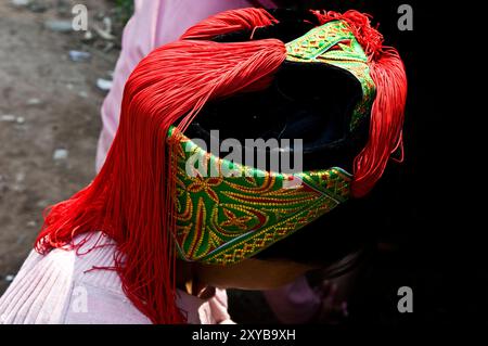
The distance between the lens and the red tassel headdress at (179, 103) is 853 mm.
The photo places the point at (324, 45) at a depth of 942 mm.
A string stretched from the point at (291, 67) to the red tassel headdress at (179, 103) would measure 125 mm.
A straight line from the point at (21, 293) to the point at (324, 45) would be 364 mm long.
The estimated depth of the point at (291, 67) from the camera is 921 mm.
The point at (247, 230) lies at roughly 895 mm from the camera.
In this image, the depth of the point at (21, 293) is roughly 925 mm.
